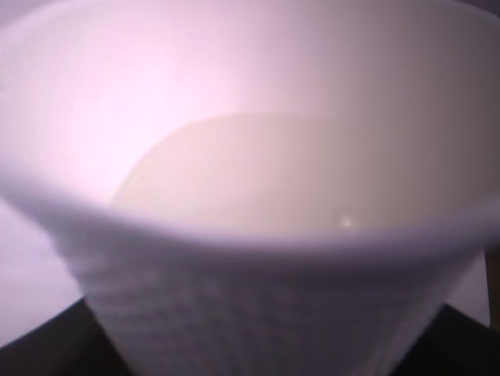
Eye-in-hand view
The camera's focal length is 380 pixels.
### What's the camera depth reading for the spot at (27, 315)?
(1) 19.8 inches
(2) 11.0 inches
2

